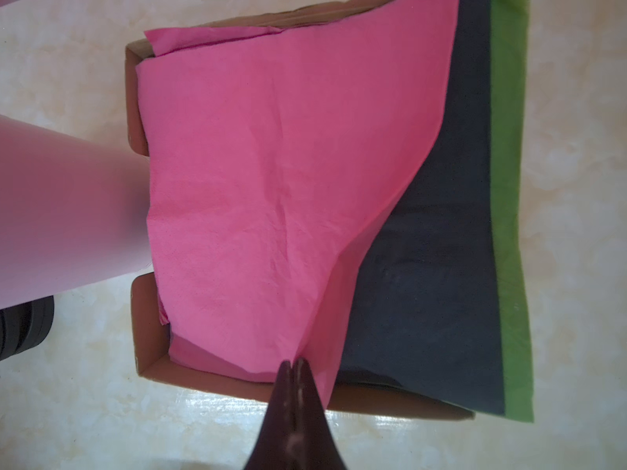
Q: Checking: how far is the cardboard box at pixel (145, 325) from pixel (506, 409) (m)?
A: 0.216 m
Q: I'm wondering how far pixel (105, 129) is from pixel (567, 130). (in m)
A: 0.359 m
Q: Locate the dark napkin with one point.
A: (429, 284)
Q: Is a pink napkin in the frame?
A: yes
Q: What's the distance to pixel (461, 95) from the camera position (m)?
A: 0.137 m
